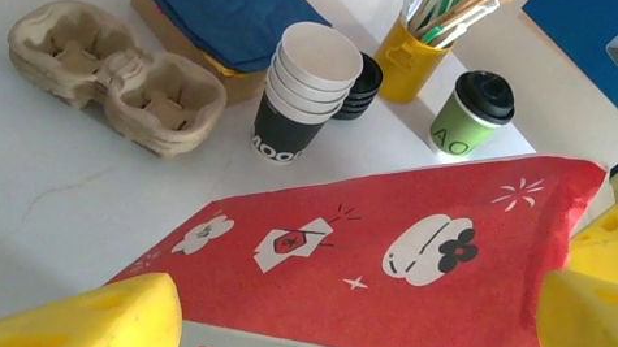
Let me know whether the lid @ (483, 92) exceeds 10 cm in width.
no
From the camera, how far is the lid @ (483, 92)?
66.9 cm
